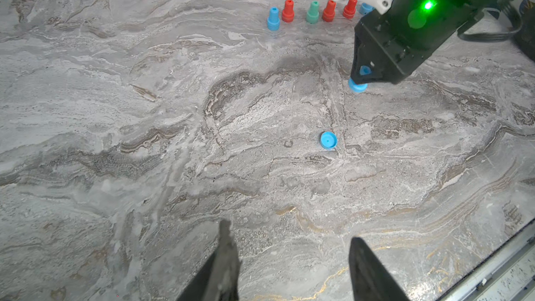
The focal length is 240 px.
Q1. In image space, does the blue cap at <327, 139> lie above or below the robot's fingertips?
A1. Above.

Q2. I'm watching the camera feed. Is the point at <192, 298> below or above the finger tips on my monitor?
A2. Below.

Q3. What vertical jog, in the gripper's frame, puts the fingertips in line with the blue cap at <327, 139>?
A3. 11.1 cm down.

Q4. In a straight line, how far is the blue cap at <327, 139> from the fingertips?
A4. 28.7 cm.

